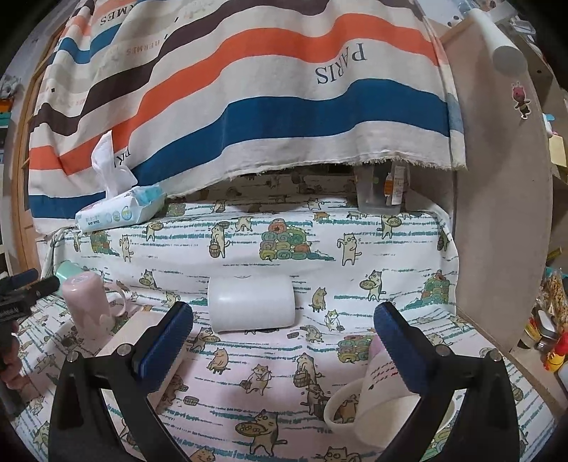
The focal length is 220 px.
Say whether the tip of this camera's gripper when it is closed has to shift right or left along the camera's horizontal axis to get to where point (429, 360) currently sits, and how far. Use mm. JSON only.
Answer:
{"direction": "right", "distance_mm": 52}

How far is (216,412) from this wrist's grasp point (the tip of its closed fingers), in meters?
0.144

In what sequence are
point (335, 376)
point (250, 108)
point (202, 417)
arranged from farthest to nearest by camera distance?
point (250, 108) → point (335, 376) → point (202, 417)

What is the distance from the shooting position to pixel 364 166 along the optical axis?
0.300 metres

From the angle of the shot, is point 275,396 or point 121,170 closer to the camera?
point 275,396

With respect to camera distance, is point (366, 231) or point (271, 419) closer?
point (271, 419)

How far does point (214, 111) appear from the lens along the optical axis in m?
0.306

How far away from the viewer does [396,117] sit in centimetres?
22.4

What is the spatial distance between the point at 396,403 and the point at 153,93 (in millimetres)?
562

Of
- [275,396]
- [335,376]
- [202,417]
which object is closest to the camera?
[202,417]

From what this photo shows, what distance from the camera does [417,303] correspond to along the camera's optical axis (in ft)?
1.097

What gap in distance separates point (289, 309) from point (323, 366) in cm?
8.6

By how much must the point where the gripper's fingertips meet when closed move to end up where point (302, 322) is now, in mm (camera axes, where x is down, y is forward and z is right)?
(85, 177, 27)

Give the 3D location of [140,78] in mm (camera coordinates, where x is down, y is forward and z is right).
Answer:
(-369, 313, -330)

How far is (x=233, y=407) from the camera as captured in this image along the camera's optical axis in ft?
0.526

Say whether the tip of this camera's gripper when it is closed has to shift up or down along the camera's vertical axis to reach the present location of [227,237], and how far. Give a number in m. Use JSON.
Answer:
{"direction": "up", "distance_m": 0.040}

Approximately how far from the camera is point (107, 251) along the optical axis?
0.340 metres

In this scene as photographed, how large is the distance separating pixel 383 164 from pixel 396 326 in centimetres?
26.4

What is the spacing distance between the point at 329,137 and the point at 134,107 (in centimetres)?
43.7

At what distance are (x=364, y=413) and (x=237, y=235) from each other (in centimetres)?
27.7

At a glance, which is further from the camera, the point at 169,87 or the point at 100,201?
the point at 100,201

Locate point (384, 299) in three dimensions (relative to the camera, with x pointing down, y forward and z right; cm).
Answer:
(9.8, 32.4, 16.6)

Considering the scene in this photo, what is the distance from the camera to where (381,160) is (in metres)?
0.241

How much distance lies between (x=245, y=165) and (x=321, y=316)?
258 mm

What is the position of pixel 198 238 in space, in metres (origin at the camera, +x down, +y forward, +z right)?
(-0.002, 0.323, -0.133)

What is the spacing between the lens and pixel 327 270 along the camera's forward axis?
0.329 m

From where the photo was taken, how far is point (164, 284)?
0.340 metres
